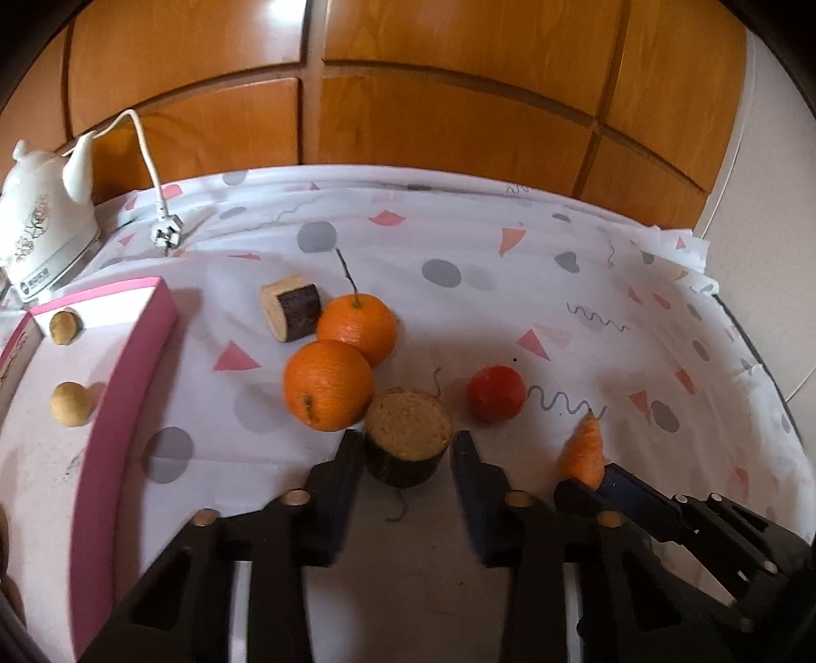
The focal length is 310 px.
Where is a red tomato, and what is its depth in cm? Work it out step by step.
Position in the image: (495, 393)
Edge pixels: (490, 366), (501, 421)
Apparent span = sqrt((501 - 490)^2 + (421 - 366)^2) = 56 px
Physical span ≈ 2.7 cm
Distance = focal length * physical span / apparent span = 310 * 2.7 / 56 = 14.9 cm
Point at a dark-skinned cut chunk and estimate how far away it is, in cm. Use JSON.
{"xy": [408, 439], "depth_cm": 11.2}
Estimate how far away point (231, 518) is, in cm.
7.1
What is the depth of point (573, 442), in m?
0.14
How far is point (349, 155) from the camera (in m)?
0.32
